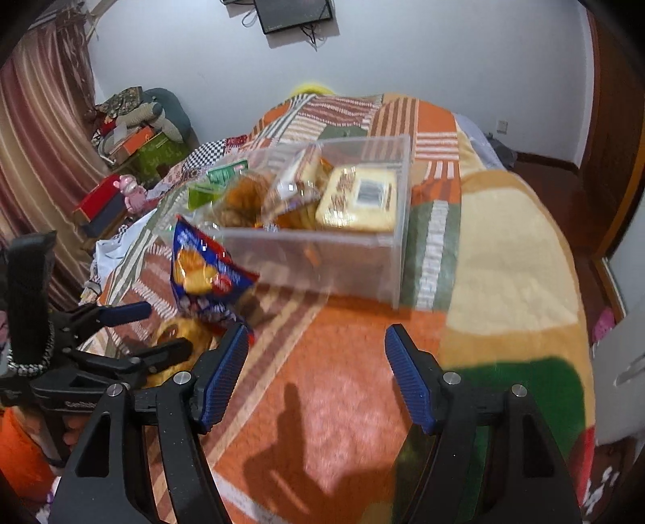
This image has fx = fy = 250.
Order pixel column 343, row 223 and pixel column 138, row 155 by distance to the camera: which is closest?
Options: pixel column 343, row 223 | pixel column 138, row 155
pixel column 343, row 223
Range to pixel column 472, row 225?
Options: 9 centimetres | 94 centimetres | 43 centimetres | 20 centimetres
20 centimetres
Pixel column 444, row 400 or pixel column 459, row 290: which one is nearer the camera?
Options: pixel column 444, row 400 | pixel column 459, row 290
pixel column 444, row 400
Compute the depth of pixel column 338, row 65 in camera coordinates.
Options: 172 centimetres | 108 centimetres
108 centimetres
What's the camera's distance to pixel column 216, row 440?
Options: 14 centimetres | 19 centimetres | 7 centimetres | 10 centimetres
14 centimetres
